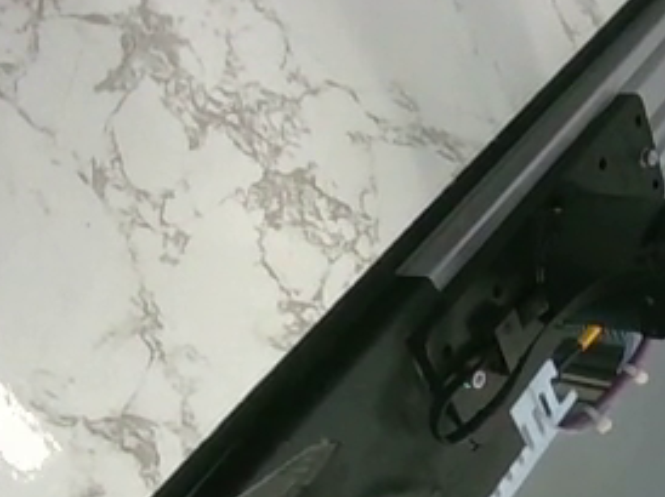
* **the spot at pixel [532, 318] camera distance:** 0.43 m.
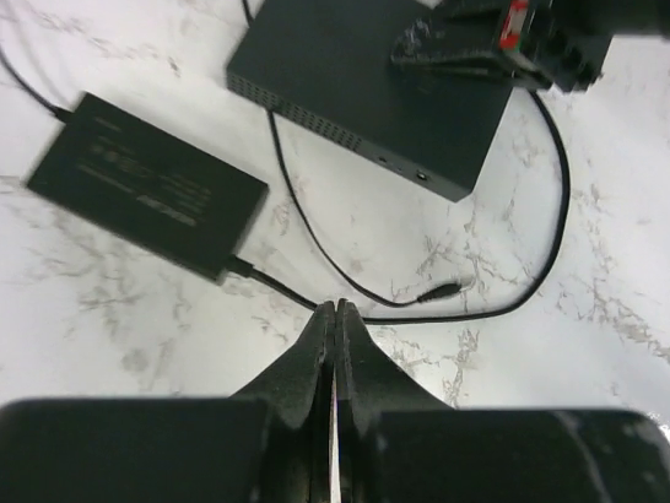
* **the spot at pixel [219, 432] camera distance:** 0.03 m.
